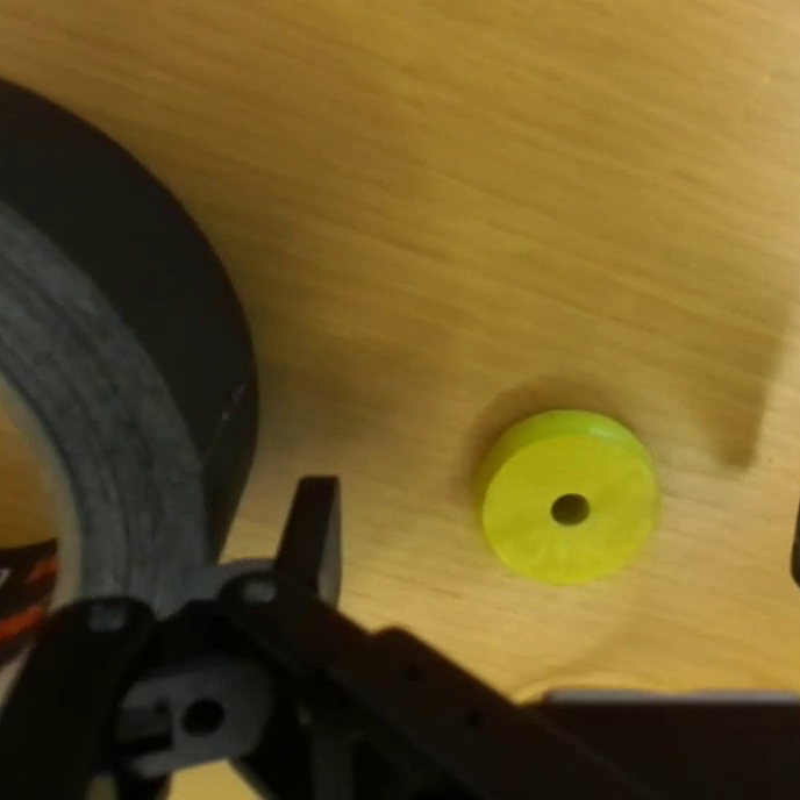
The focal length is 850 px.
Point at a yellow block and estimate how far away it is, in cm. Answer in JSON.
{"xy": [535, 485], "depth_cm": 16.6}
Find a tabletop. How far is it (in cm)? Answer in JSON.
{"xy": [408, 150], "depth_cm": 15.0}
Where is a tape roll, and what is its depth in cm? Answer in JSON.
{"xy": [116, 428], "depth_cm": 11.8}
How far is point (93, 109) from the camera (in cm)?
14.7
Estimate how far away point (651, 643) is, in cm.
19.6
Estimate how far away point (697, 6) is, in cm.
13.9
